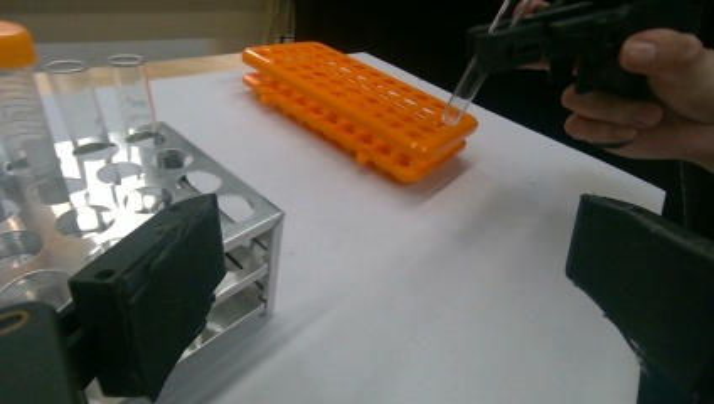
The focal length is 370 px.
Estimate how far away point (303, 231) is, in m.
0.27
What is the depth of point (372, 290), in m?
0.24
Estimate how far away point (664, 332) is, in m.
0.07
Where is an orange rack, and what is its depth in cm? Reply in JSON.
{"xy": [352, 105], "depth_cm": 34.2}
